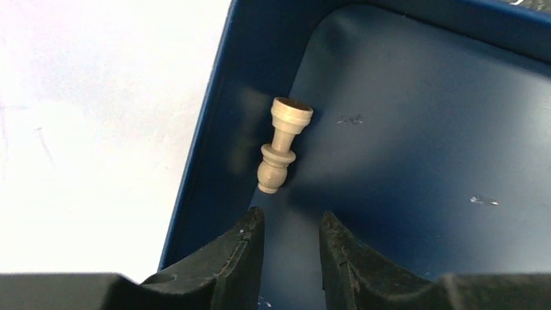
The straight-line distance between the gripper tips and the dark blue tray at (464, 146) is 7 centimeters.
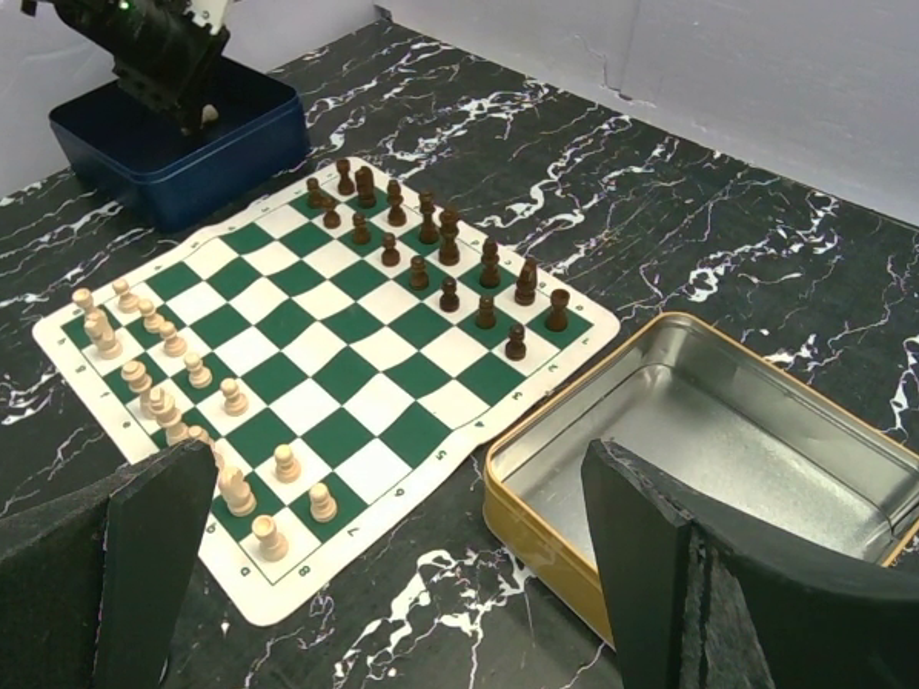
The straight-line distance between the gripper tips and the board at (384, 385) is 33 centimeters.
